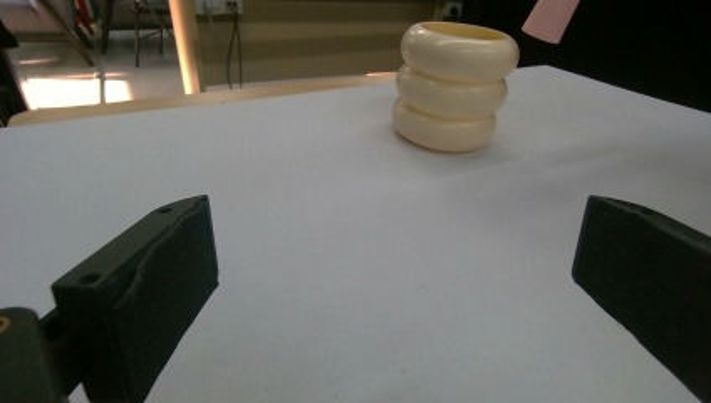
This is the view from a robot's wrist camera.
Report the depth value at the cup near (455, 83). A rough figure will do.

Depth: 30 cm.

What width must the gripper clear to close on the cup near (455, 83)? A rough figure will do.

That'd be about 10 cm.

